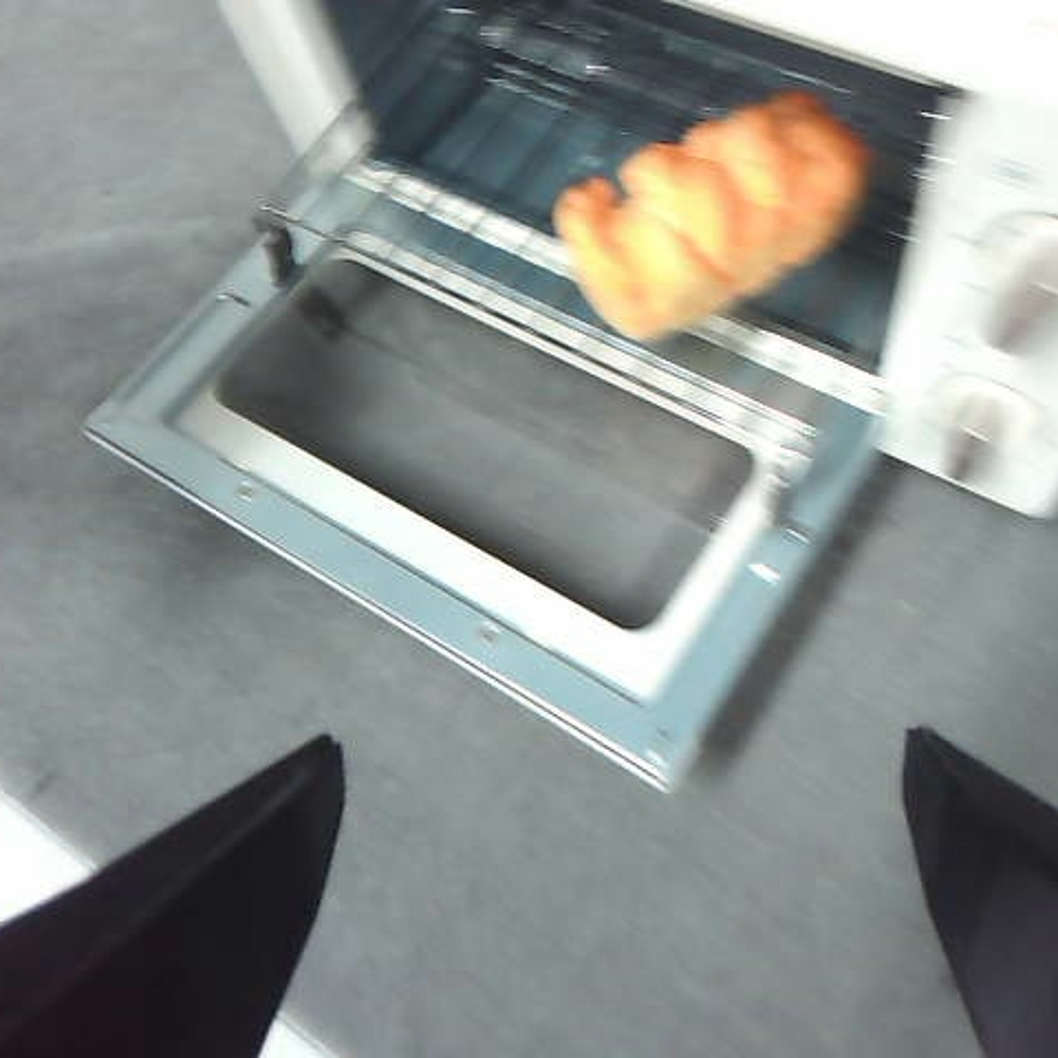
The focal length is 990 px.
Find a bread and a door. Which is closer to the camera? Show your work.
Bread: at (715, 203), depth: about 33.8 cm
Door: at (408, 578), depth: about 39.2 cm
Depths: 33.8 < 39.2
Answer: bread
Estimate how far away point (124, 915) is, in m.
0.081
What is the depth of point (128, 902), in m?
0.083
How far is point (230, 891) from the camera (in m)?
0.093
